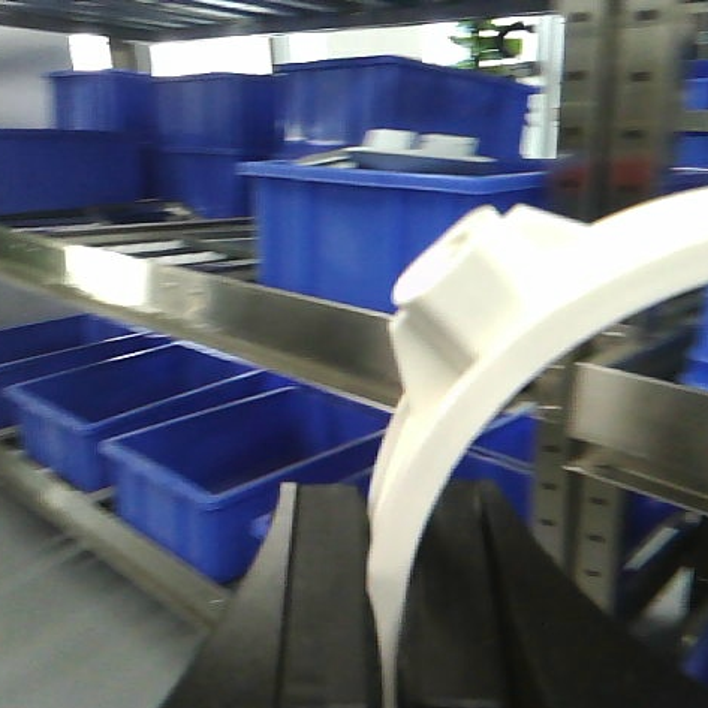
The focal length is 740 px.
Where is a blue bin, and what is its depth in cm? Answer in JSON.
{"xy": [342, 231], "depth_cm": 87.5}
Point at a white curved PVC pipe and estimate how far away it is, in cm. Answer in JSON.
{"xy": [514, 288], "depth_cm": 8.9}
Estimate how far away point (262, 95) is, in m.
1.642
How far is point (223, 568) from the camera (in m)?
1.263
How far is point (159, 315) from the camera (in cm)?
108.1
